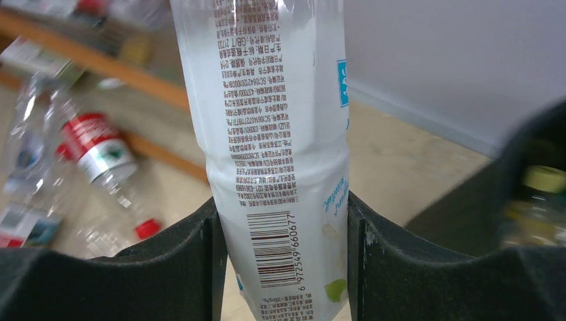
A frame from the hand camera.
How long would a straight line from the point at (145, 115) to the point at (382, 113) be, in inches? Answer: Estimated: 15.9 in.
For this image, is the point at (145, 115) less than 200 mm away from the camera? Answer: no
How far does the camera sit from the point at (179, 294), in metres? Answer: Looks like 0.073 m.
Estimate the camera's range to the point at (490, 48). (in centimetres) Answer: That's 34.5 cm.
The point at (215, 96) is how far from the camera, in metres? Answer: It's about 0.093 m away.
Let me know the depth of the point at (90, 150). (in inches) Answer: The depth is 15.7 in.
